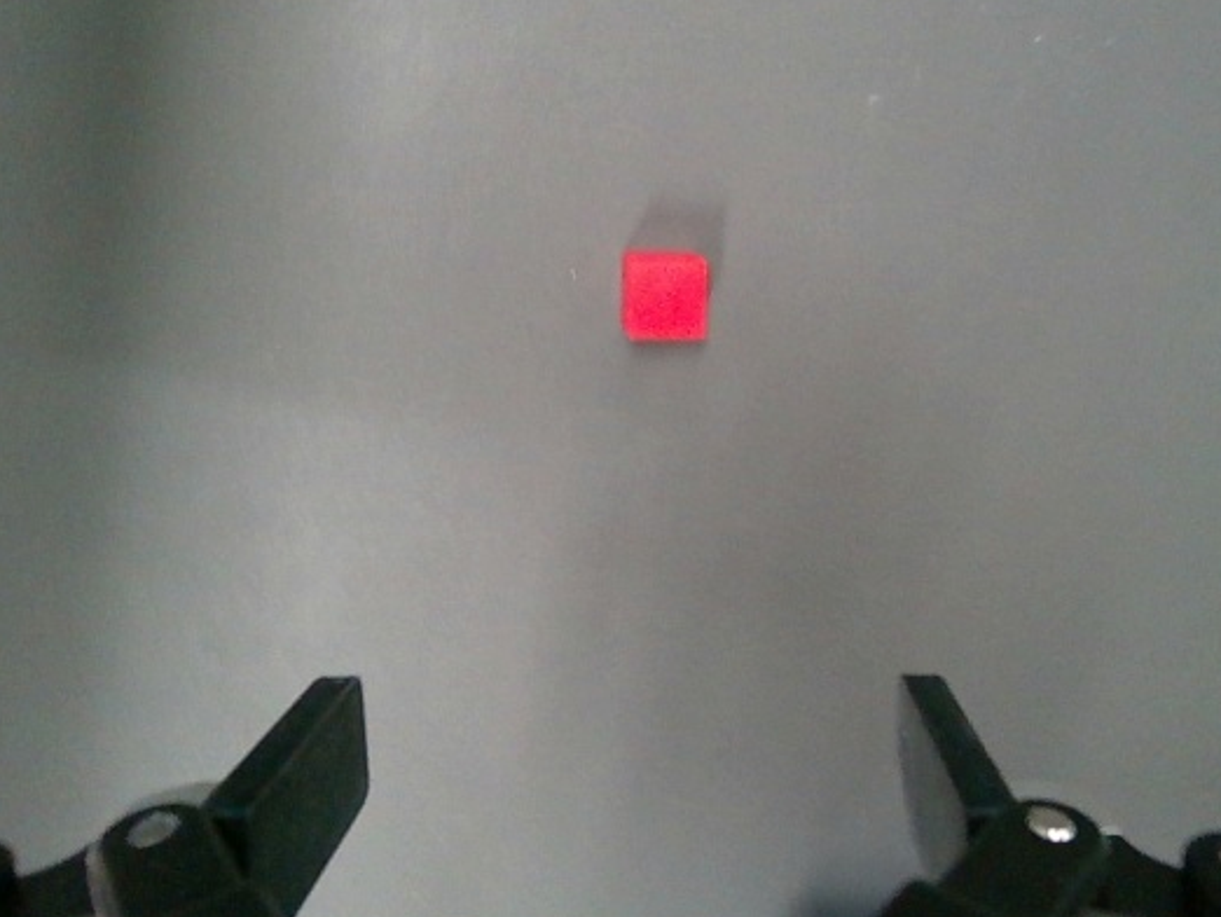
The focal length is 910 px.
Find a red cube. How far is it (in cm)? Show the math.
Position in the image: (663, 293)
Edges: (665, 253), (665, 340)
Apparent span = 340 - 253 = 87 px
Actual span ≈ 3.9 cm
Distance from the camera = focal length × actual span / apparent span = 910 × 3.9 / 87 = 40.8 cm
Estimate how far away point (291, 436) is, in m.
0.431
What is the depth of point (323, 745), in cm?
13.4
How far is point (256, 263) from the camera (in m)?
0.409
